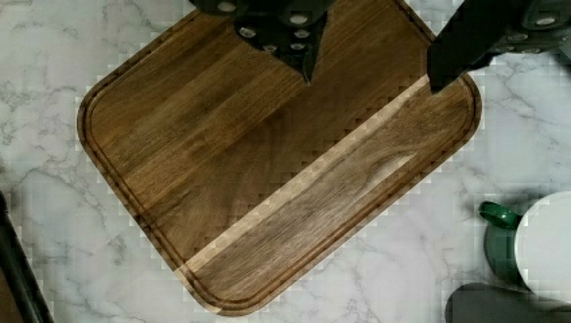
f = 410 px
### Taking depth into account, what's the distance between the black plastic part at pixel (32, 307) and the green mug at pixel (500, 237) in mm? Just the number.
455

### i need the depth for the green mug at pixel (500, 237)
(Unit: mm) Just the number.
423

